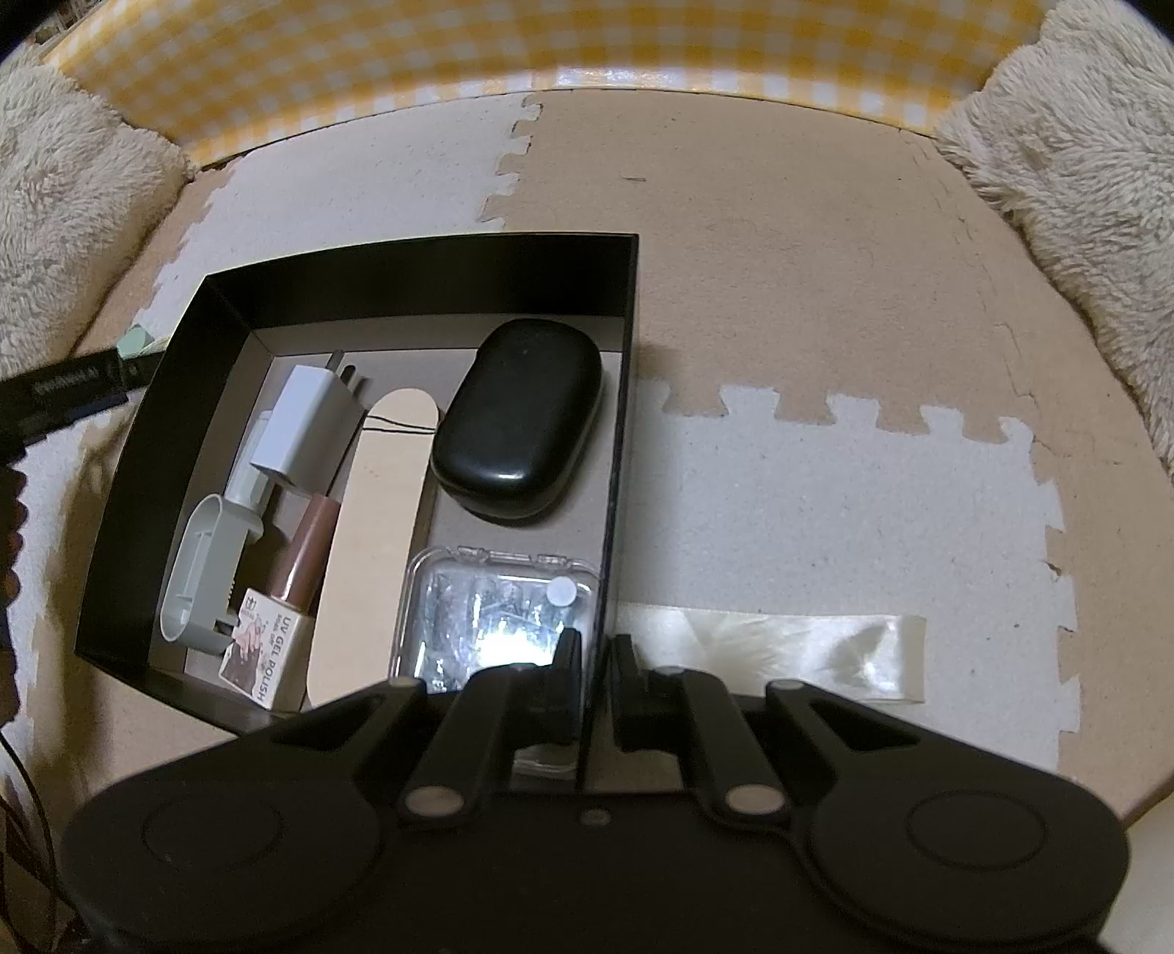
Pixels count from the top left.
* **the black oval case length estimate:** 79mm
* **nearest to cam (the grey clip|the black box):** the grey clip
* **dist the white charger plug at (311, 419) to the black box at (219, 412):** 73mm
